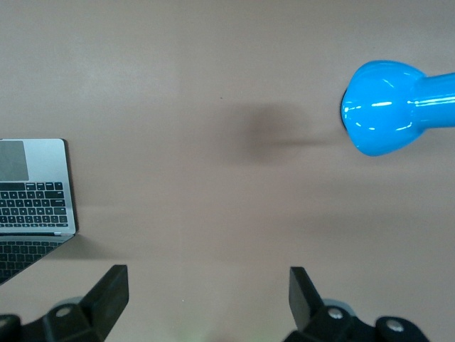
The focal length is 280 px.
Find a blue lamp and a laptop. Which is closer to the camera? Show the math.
Blue lamp: pixel (387, 106), depth: about 30.5 cm
Laptop: pixel (36, 193), depth: about 58.5 cm
Comparison: 30.5 < 58.5
Closer: blue lamp
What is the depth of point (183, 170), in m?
0.582
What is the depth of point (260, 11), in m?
0.520
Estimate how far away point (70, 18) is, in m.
0.524
